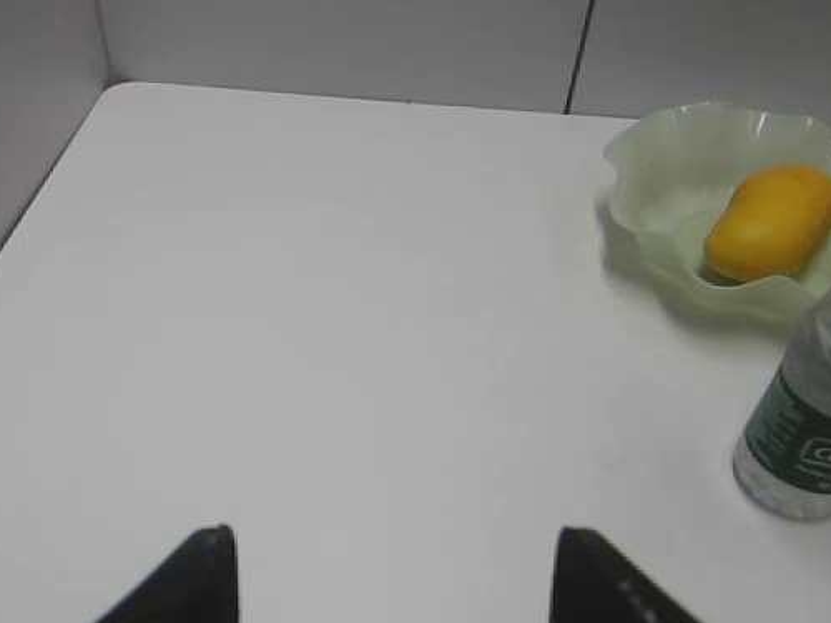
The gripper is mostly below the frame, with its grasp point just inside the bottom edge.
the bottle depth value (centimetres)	37.1
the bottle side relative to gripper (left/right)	right
